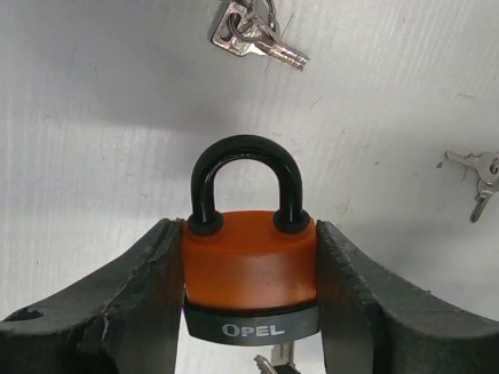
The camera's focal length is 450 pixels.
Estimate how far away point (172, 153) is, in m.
0.190
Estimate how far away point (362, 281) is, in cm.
9.1
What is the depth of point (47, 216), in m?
0.191
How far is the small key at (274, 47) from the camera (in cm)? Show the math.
Real size ~ 3.9 cm
Endpoints: (218, 19), (306, 63)
Size in the image = sqrt((306 - 218)**2 + (63 - 19)**2) = 98 px
Depth = focal length * real size / size in the image = 450 * 3.9 / 98 = 17.9 cm
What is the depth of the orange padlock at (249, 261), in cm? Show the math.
Real size ~ 6.1 cm
Endpoints: (247, 135), (251, 344)
Size in the image = sqrt((251 - 247)**2 + (344 - 135)**2) = 209 px
Depth = focal length * real size / size in the image = 450 * 6.1 / 209 = 13.1 cm
